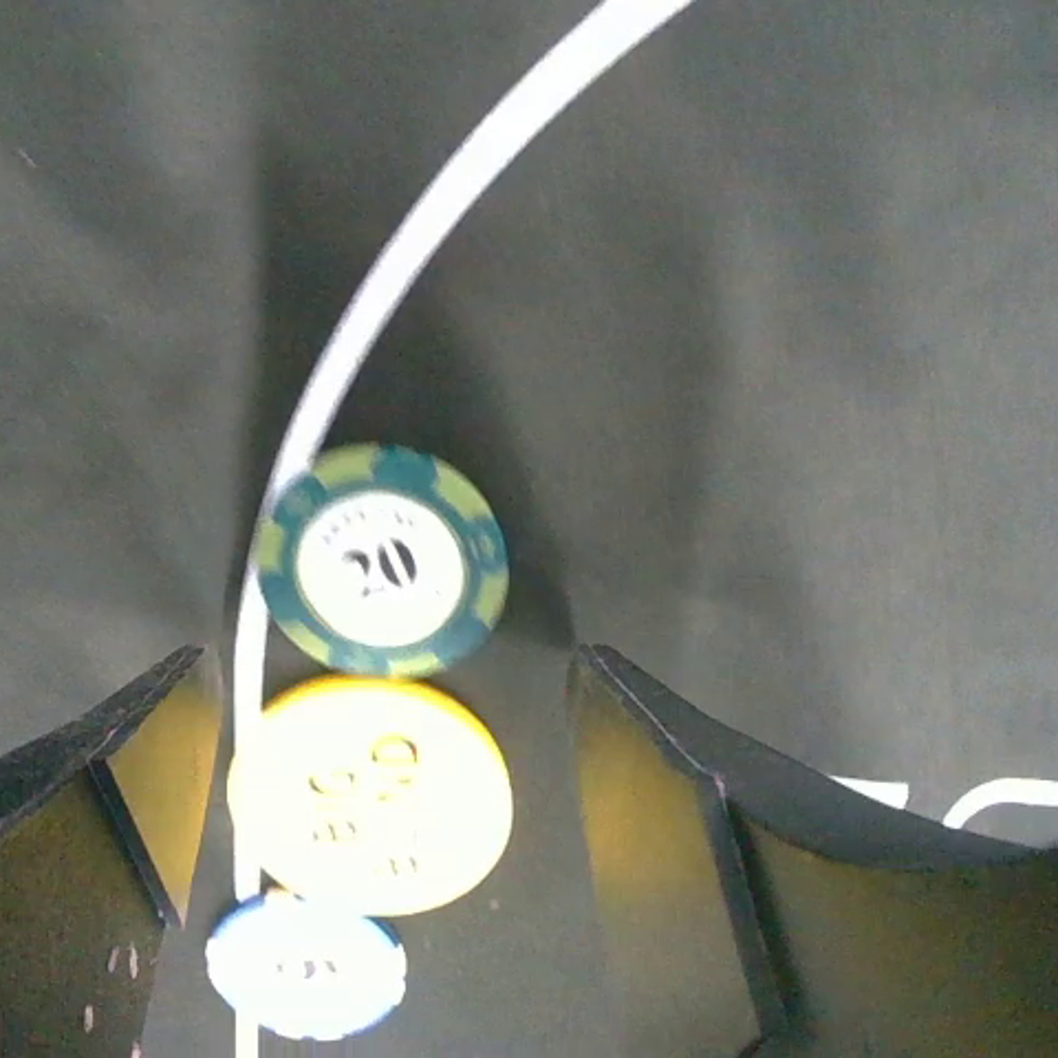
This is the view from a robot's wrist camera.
> Please work out how wide the green poker chip @ [380, 545] is.
Approx. 0.040 m.
> The yellow Big Blind button @ [366, 783] — how wide is it in reality?
Approx. 0.051 m.
> Between the blue disc @ [309, 968] and the green poker chip @ [380, 545], how far is it?
Approx. 0.097 m.
